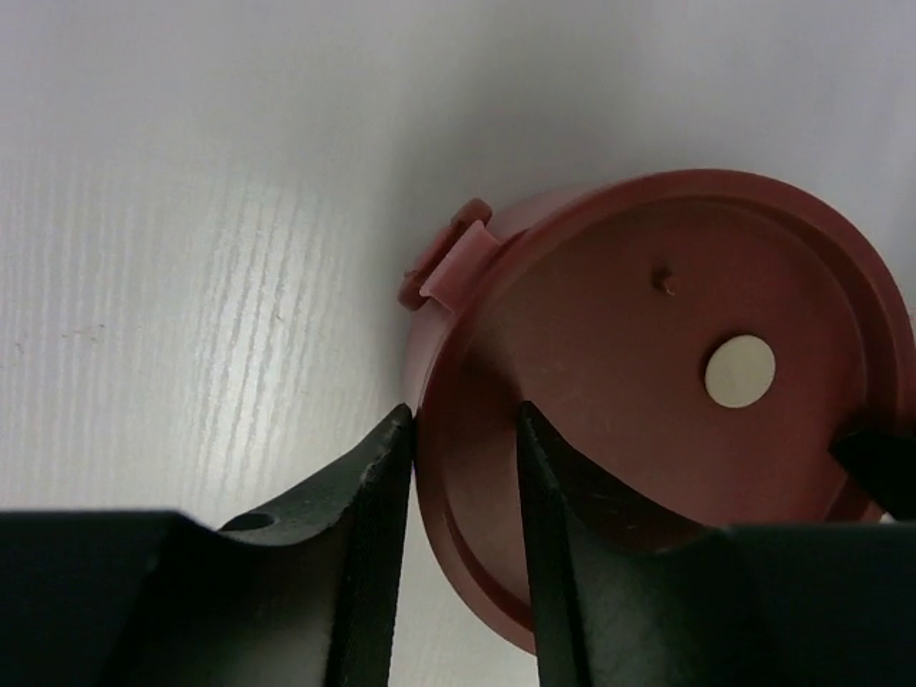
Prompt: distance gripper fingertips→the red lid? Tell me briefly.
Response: roughly 4 cm

